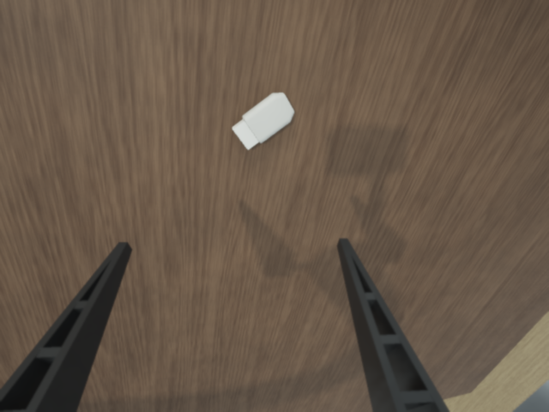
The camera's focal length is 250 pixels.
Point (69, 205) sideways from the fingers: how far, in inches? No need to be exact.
left: 5 inches
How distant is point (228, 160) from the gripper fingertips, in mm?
104 millimeters
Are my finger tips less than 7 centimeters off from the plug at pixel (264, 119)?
no
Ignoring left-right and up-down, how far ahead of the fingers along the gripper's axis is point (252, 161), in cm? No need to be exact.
10 centimeters
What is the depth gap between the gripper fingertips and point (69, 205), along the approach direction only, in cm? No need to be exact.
7 centimeters
